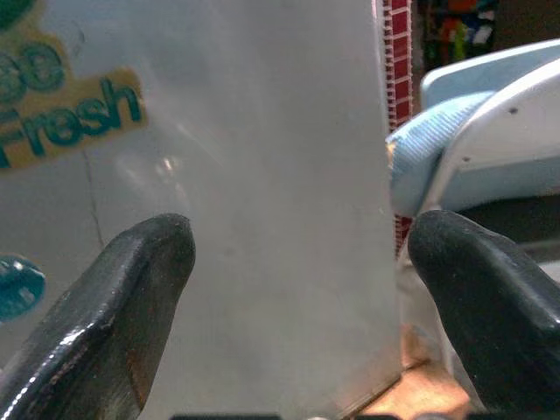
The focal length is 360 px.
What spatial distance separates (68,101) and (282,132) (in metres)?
0.17

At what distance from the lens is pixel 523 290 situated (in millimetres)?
63

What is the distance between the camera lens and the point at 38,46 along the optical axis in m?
0.22

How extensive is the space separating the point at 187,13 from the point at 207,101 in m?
0.06

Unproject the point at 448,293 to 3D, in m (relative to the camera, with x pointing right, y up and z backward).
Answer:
(0.040, -0.020, -0.085)

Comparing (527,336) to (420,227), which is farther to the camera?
(420,227)

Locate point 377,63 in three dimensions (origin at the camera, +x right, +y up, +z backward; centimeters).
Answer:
(9.3, 14.3, -35.1)

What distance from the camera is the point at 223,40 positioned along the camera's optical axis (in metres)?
0.27

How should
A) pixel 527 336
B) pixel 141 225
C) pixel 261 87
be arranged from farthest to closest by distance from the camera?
pixel 261 87
pixel 141 225
pixel 527 336

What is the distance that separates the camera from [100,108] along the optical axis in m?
0.25

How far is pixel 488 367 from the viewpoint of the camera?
0.233 feet

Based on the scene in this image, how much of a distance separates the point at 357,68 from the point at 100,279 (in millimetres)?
331

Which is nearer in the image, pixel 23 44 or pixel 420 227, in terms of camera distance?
pixel 420 227

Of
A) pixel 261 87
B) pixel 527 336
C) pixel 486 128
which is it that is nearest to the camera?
pixel 527 336

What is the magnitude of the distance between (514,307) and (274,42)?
281 millimetres

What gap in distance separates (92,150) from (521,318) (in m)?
0.28

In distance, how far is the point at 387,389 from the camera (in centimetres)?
65.4

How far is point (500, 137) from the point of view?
1.491ft

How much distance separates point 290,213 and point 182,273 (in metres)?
0.29

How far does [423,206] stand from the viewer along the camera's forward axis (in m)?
0.59

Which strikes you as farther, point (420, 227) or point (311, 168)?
point (311, 168)

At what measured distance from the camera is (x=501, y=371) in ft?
0.22

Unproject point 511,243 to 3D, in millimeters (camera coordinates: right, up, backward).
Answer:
(49, -7, -76)
